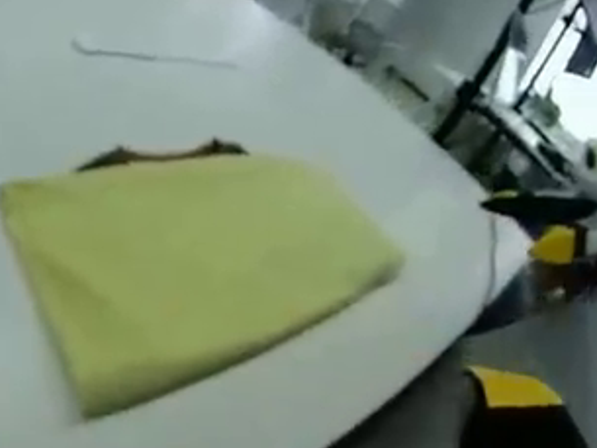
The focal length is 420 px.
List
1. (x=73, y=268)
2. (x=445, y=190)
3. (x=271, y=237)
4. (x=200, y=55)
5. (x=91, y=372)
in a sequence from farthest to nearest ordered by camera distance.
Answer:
1. (x=445, y=190)
2. (x=200, y=55)
3. (x=271, y=237)
4. (x=73, y=268)
5. (x=91, y=372)

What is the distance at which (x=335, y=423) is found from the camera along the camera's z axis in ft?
0.933

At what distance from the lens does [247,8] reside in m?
1.134

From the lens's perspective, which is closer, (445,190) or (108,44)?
(108,44)

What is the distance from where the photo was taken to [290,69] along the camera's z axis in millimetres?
834

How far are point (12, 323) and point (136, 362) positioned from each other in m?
0.085

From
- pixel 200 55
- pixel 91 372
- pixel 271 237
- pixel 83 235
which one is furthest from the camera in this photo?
pixel 200 55

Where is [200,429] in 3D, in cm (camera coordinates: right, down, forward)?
(-5.6, 13.0, 23.3)

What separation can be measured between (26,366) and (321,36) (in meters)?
3.860

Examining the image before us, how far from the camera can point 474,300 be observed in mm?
509

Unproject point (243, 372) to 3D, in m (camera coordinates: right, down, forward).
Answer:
(-0.036, 0.106, 0.281)

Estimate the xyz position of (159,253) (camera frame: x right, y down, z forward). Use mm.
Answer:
(-108, 24, 312)

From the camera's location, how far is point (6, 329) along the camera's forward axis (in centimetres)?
20.7

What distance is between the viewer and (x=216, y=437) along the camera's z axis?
234 millimetres

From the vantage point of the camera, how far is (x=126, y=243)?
0.301 metres

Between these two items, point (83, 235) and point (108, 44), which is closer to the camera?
point (83, 235)

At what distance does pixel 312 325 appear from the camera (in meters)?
0.345

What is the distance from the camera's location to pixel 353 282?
1.291 feet

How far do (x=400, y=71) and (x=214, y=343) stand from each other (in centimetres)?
546.1

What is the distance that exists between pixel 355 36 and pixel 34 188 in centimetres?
375.4

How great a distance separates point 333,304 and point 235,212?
0.127 meters

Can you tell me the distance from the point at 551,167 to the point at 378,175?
0.527 meters

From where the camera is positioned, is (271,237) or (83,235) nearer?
(83,235)
